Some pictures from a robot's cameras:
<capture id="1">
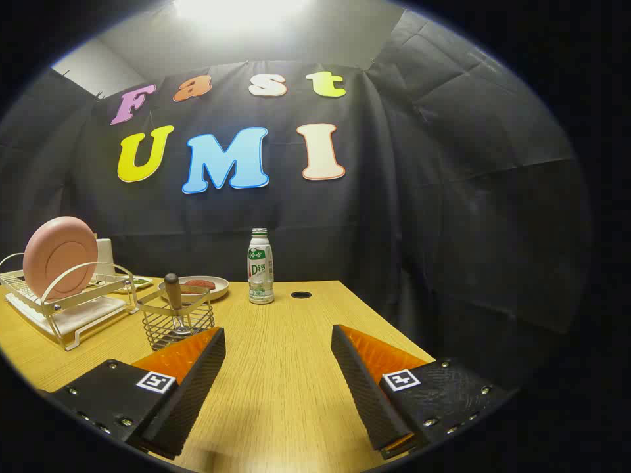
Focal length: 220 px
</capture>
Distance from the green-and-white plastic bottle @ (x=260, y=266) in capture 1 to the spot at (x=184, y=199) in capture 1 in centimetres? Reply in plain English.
From the spot at (x=184, y=199) in capture 1 to the green-and-white plastic bottle @ (x=260, y=266) in capture 1 it is 51.9 centimetres.

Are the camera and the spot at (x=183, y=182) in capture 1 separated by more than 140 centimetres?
no

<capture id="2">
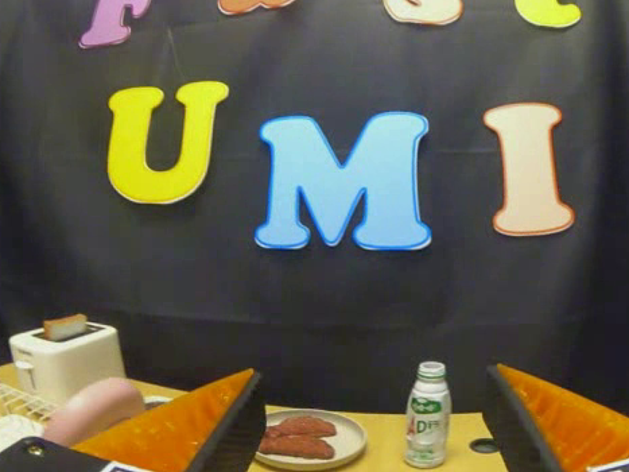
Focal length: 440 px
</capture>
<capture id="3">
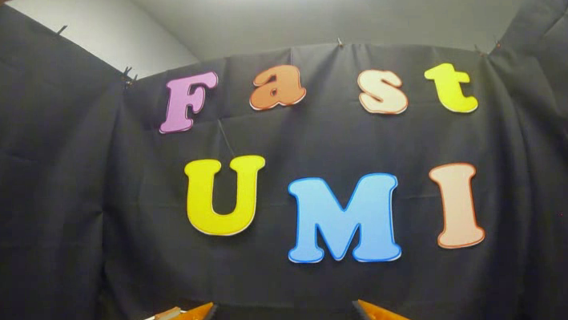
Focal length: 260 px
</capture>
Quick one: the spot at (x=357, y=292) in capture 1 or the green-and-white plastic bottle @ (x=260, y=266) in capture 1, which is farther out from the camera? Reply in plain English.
Of the green-and-white plastic bottle @ (x=260, y=266) in capture 1 and the spot at (x=357, y=292) in capture 1, the one with the larger depth is the spot at (x=357, y=292) in capture 1.

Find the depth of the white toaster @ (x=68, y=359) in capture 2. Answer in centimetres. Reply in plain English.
Measured from the camera, the white toaster @ (x=68, y=359) in capture 2 is 64.1 centimetres away.

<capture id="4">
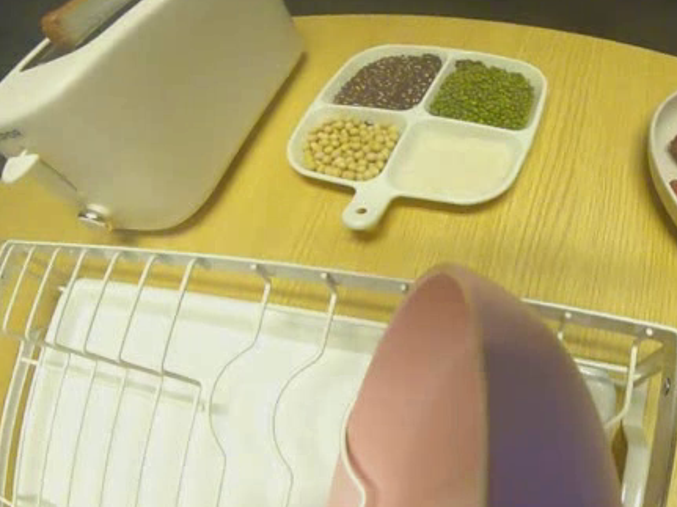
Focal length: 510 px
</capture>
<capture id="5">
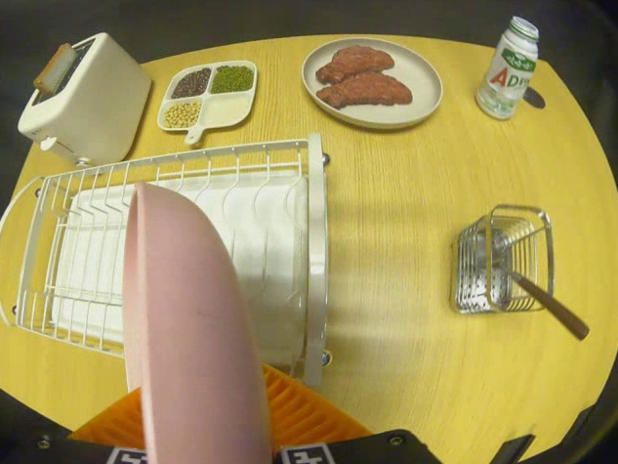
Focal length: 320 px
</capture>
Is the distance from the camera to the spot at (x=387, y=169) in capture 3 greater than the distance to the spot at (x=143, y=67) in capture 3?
no

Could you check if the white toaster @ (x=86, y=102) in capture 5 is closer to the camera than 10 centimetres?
no

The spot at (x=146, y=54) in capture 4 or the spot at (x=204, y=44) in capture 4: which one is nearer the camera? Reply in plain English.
Between the spot at (x=146, y=54) in capture 4 and the spot at (x=204, y=44) in capture 4, the one more in the foreground is the spot at (x=146, y=54) in capture 4.

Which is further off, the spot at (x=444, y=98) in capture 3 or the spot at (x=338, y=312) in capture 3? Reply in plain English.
Between the spot at (x=444, y=98) in capture 3 and the spot at (x=338, y=312) in capture 3, the one lying at greater depth is the spot at (x=444, y=98) in capture 3.

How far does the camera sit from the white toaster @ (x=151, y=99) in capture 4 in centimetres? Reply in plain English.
Looking through the camera, the white toaster @ (x=151, y=99) in capture 4 is about 28.7 centimetres away.

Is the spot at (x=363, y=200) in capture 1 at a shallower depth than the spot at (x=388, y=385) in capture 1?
no

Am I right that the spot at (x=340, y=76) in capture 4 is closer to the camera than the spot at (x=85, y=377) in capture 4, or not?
no

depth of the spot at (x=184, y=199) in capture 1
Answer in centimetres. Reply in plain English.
From where the picture was taken, the spot at (x=184, y=199) in capture 1 is about 71.2 centimetres away.

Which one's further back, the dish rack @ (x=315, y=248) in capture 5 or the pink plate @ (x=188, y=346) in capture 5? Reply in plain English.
Comparing the dish rack @ (x=315, y=248) in capture 5 with the pink plate @ (x=188, y=346) in capture 5, the object at greater depth is the dish rack.

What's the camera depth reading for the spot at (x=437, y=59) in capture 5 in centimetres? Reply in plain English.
Relative to the camera, the spot at (x=437, y=59) in capture 5 sits at a depth of 45.3 centimetres.

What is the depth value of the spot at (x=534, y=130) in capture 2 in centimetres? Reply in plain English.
The camera's distance to the spot at (x=534, y=130) in capture 2 comes out to 78.6 centimetres.

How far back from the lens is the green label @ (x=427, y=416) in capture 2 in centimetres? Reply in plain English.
The scene depth at the green label @ (x=427, y=416) in capture 2 is 52.5 centimetres.

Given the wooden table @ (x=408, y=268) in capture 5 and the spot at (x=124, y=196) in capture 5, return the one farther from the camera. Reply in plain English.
From the camera's viewpoint, the farther of the wooden table @ (x=408, y=268) in capture 5 and the spot at (x=124, y=196) in capture 5 is the spot at (x=124, y=196) in capture 5.

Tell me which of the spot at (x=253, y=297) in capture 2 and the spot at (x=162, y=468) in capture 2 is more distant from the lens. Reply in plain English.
Checking the spot at (x=253, y=297) in capture 2 against the spot at (x=162, y=468) in capture 2, the farther from the camera turns out to be the spot at (x=253, y=297) in capture 2.

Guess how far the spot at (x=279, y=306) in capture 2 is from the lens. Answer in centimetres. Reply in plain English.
The distance between the lens and the spot at (x=279, y=306) in capture 2 is 87.9 centimetres.

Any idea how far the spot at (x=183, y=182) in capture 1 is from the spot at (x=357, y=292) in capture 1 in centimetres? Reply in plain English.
The segment joining the spot at (x=183, y=182) in capture 1 and the spot at (x=357, y=292) in capture 1 has a length of 84.0 centimetres.

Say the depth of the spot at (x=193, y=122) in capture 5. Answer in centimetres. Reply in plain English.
The spot at (x=193, y=122) in capture 5 appears at a camera distance of 42.8 centimetres.

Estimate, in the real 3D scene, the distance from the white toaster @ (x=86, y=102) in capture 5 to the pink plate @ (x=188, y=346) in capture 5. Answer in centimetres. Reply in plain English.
Between the white toaster @ (x=86, y=102) in capture 5 and the pink plate @ (x=188, y=346) in capture 5, the distance is 44.3 centimetres.

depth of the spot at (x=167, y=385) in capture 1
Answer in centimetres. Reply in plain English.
Seen from the camera, the spot at (x=167, y=385) in capture 1 lies at a depth of 5.0 centimetres.

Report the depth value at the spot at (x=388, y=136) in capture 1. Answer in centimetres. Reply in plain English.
The camera's distance to the spot at (x=388, y=136) in capture 1 comes out to 77.6 centimetres.

